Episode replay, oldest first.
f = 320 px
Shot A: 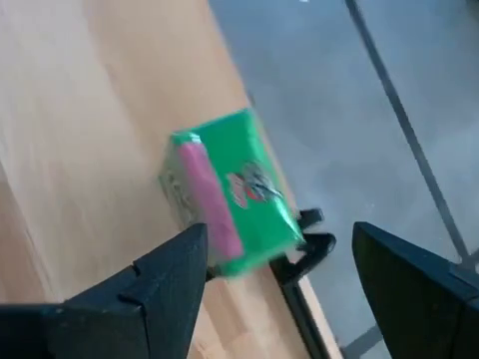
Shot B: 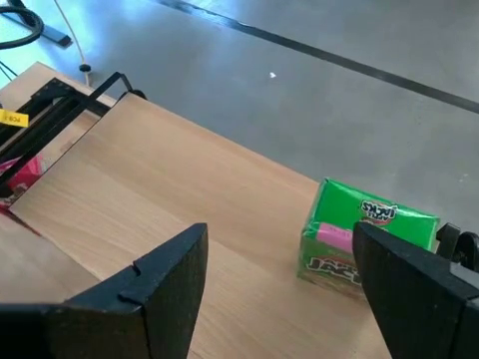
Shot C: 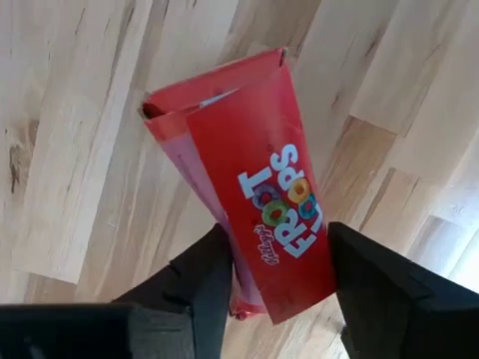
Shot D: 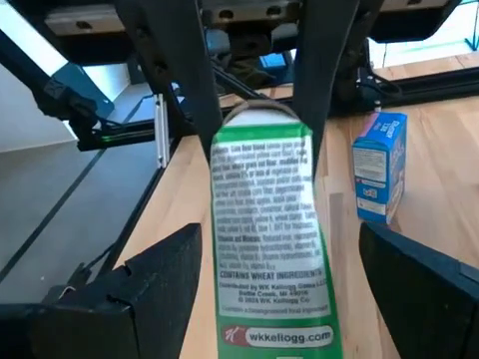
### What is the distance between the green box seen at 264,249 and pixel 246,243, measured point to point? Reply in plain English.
In the real scene, the green box seen at 264,249 and pixel 246,243 are separated by 0.006m, point to point.

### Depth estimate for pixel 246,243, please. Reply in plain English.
The camera sees pixel 246,243 at a depth of 0.101m.

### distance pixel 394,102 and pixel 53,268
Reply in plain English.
The estimated distance from pixel 53,268 to pixel 394,102 is 1.947m.

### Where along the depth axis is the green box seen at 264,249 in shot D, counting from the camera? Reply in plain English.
Looking through the camera, the green box seen at 264,249 in shot D is about 0.099m away.

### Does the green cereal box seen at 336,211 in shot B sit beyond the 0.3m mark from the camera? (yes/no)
No.

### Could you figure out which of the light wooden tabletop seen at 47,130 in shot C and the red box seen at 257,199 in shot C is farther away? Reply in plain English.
From the camera's viewpoint, the farther of the light wooden tabletop seen at 47,130 in shot C and the red box seen at 257,199 in shot C is the light wooden tabletop.

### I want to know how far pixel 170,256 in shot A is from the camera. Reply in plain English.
Looking through the camera, pixel 170,256 in shot A is about 0.081m away.

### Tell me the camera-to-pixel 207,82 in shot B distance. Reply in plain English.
The camera is separated from pixel 207,82 in shot B by 1.877m.

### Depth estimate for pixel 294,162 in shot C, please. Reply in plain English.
In camera coordinates, pixel 294,162 in shot C has a depth of 0.086m.

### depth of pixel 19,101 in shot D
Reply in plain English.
Pixel 19,101 in shot D sits 3.047m from the camera.

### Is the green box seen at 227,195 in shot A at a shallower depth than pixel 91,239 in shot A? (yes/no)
Yes.

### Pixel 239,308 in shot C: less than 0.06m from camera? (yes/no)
No.

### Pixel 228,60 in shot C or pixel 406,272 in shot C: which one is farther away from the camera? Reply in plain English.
Comparing pixel 406,272 in shot C and pixel 228,60 in shot C, the more distant object is pixel 228,60 in shot C.

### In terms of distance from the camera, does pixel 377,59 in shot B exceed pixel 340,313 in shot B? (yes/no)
Yes.

